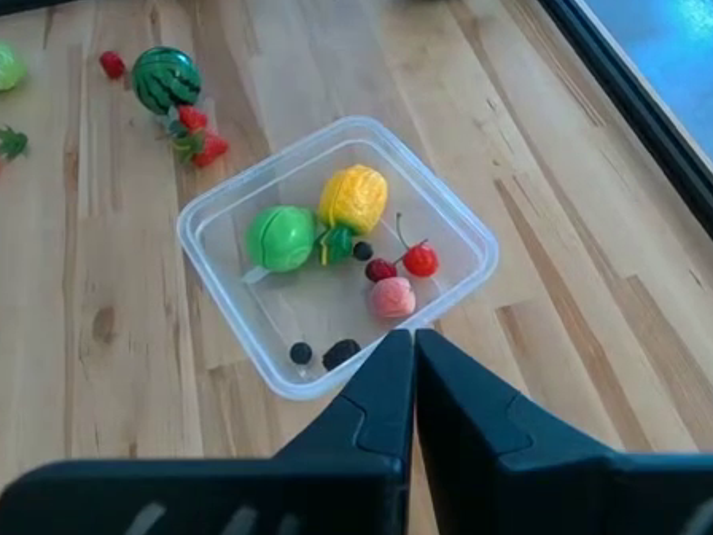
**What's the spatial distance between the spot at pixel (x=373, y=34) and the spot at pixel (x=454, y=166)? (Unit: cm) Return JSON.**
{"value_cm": 18.9}

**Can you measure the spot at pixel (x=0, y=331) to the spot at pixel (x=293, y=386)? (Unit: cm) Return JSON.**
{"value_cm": 23.2}

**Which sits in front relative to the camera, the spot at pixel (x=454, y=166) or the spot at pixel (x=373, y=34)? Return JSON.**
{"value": "spot at pixel (x=454, y=166)"}

